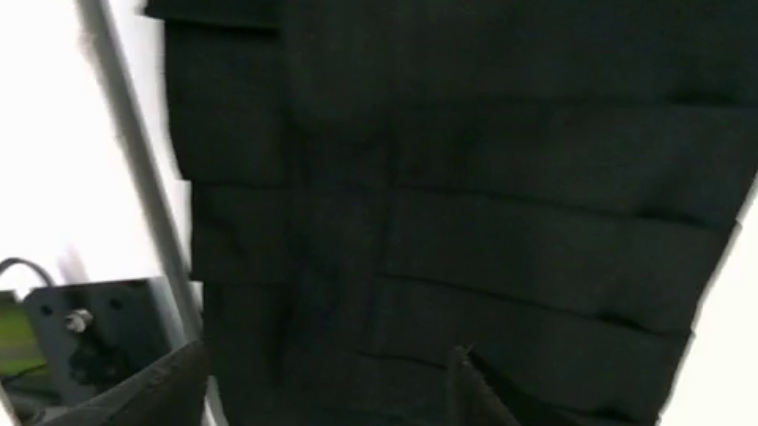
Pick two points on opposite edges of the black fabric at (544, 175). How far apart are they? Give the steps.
True span ≈ 21.7 cm
Endpoints: (183, 175), (755, 175)
Apparent span = 755 − 183 = 572 px
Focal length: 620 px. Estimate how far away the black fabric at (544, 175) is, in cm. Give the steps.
Depth = focal length × true span ÷ apparent span = 620 × 21.7 ÷ 572 = 23.5 cm
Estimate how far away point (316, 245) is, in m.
0.263
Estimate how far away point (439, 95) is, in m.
0.224
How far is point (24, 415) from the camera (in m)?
0.356
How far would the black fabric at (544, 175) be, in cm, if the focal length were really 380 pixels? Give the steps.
Depth = focal length × true span ÷ apparent span = 380 × 21.7 ÷ 572 = 14.4 cm
